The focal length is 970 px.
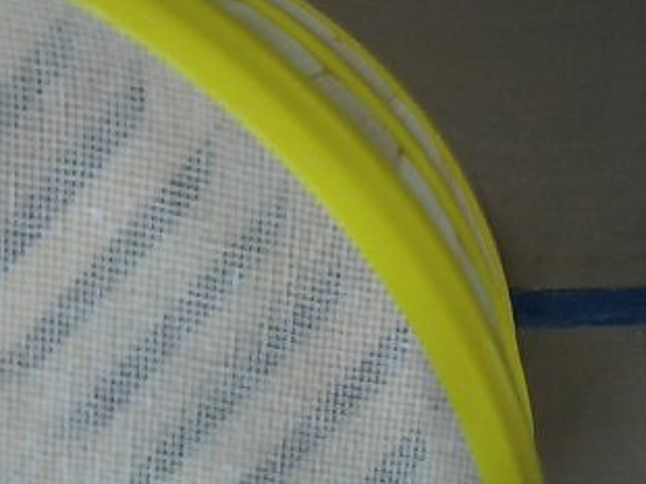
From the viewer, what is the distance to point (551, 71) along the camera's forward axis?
0.736ft

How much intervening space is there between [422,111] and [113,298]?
84mm

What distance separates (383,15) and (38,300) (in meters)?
0.099

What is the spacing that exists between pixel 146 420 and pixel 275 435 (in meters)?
0.027

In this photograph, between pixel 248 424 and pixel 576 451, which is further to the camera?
pixel 576 451

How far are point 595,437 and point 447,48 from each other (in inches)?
4.18

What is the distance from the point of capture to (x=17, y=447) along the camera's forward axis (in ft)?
0.688

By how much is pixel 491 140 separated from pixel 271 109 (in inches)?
4.69

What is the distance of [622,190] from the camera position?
228 mm

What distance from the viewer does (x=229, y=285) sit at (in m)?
0.190

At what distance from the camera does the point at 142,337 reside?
7.78 inches

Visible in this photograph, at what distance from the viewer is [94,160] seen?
191 mm

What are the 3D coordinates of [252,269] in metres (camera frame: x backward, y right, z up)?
(-0.187, -0.013, -0.005)

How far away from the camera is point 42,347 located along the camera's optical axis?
204mm

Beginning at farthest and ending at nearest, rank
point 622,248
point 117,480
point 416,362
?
point 622,248 → point 117,480 → point 416,362

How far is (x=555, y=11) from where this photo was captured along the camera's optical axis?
221mm

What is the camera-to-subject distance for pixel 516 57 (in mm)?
225

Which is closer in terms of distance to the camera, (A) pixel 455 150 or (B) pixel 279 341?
(B) pixel 279 341

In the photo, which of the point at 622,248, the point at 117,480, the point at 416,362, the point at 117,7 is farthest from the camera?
the point at 622,248

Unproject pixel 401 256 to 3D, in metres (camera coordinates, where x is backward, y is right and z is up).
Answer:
(-0.123, 0.010, -0.002)

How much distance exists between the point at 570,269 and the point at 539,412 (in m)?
0.039

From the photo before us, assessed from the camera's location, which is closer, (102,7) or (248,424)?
(102,7)

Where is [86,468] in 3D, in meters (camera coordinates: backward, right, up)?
(-0.207, -0.048, -0.046)
